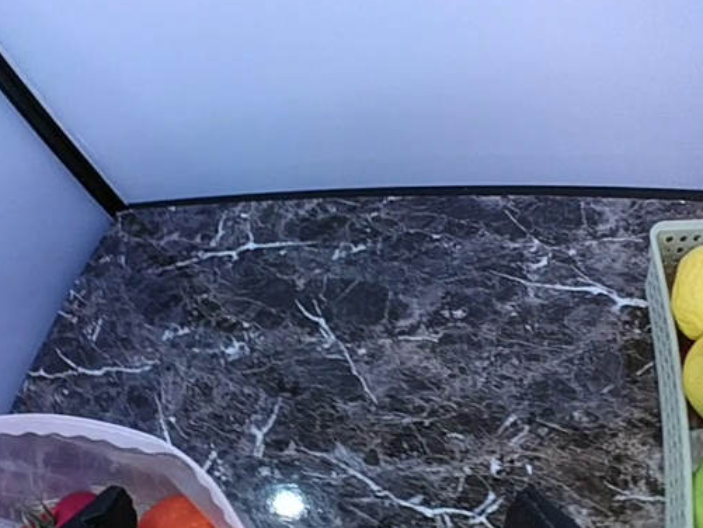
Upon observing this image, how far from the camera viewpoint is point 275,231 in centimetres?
65.7

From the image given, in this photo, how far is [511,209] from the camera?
1.811 feet

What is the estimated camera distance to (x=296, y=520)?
0.41 meters

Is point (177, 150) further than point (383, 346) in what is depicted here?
Yes

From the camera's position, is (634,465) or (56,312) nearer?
(634,465)

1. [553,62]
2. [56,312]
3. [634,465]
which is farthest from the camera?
[56,312]

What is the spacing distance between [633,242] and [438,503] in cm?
34.4

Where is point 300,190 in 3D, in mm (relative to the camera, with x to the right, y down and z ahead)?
(-75, -111, 713)

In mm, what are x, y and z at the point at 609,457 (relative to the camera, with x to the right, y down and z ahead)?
(227, 165, 355)

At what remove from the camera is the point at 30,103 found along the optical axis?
0.67m

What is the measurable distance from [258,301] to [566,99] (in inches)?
17.07

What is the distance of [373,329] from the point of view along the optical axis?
0.51m

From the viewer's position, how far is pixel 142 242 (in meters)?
0.75

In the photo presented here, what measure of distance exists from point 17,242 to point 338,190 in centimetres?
55.4

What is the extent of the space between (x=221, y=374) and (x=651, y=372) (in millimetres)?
461

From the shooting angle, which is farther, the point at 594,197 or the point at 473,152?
the point at 473,152

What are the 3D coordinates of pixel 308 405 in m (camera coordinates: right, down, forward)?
(-0.044, 0.145, 0.479)

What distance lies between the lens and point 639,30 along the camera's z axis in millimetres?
380

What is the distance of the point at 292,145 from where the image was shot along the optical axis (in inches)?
25.30

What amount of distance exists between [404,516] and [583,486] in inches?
6.22

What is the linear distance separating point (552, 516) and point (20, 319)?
858 mm

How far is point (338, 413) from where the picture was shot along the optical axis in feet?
1.52

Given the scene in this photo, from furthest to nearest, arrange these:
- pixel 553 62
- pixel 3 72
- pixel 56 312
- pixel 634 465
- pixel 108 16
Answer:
pixel 56 312
pixel 3 72
pixel 108 16
pixel 553 62
pixel 634 465
